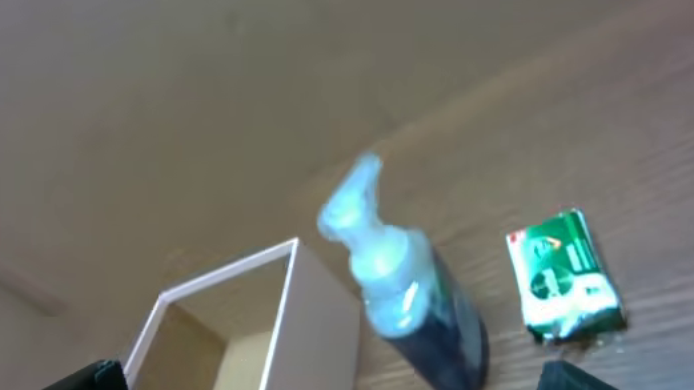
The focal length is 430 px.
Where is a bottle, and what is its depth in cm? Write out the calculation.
Location: (422, 316)
Endpoints: (366, 309), (441, 261)
Size in pixels = √((441 − 366)² + (309 − 261)²) = 89 px
Real size ≈ 5.8 cm
Distance from the camera = focal length × real size ÷ size in pixels = 430 × 5.8 ÷ 89 = 28.0 cm
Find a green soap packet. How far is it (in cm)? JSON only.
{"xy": [570, 298], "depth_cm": 27.8}
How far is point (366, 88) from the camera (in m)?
0.598
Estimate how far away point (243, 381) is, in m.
0.451
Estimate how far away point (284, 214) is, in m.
0.648
